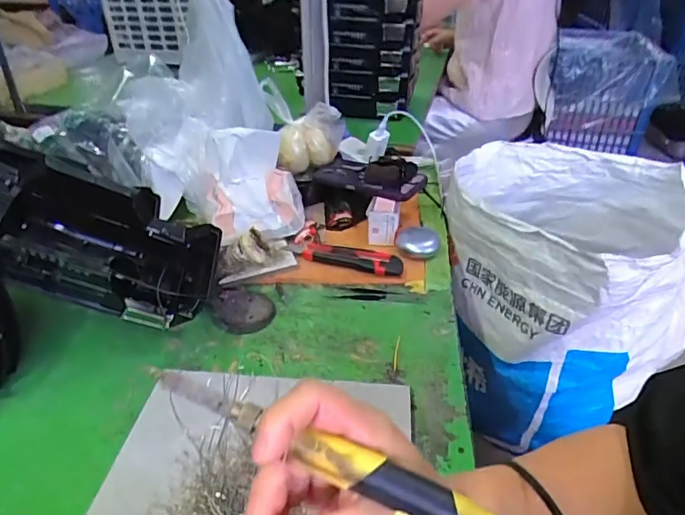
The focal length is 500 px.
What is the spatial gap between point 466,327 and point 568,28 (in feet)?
6.484

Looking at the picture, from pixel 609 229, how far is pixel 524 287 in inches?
12.08

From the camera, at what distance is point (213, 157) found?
719 mm

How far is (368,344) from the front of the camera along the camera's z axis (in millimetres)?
567

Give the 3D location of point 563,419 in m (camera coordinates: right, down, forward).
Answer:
(0.344, 0.252, 0.779)

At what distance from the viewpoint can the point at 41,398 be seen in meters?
0.502

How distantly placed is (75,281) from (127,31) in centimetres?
178.4

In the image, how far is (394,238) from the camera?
714mm

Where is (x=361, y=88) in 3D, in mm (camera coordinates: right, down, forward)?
(47, -413, 1223)

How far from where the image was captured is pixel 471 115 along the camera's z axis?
161.5 cm

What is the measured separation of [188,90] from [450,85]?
44.36 inches

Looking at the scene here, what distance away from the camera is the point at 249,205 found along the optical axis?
743 mm

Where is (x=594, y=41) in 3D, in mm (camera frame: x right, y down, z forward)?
(1122, -961, 2228)

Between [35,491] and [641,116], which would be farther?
[641,116]

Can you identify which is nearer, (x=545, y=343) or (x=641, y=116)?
(x=545, y=343)

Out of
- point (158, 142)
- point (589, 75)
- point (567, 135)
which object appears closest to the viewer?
point (158, 142)

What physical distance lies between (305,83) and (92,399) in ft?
3.126

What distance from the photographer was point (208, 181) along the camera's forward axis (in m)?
0.770

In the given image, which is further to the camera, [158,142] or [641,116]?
[641,116]

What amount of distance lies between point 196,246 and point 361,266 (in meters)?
0.213

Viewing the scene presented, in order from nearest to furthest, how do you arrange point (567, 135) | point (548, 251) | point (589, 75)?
point (548, 251), point (589, 75), point (567, 135)

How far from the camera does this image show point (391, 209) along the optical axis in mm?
703

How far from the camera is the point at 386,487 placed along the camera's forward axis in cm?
22.2
